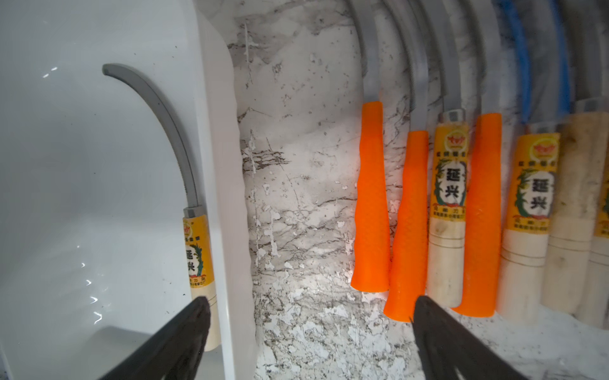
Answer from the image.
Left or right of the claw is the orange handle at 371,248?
Right
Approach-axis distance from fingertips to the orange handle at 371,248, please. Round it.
About 0.07 meters
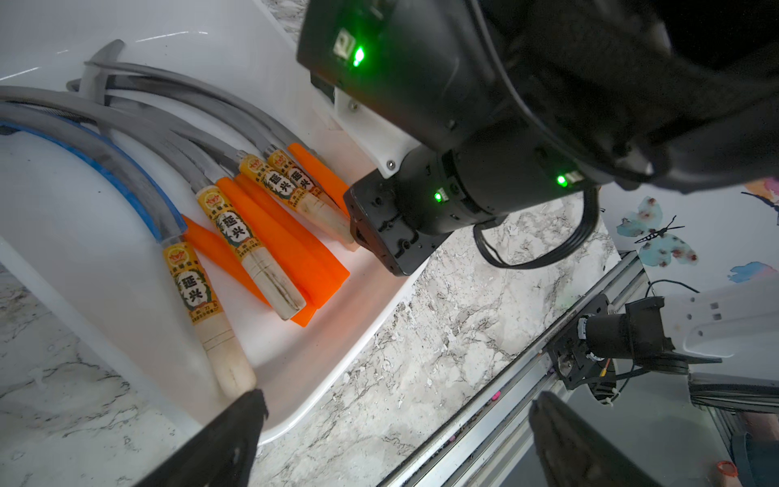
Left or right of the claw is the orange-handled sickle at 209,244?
Left
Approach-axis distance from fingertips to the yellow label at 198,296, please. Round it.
About 0.12 meters
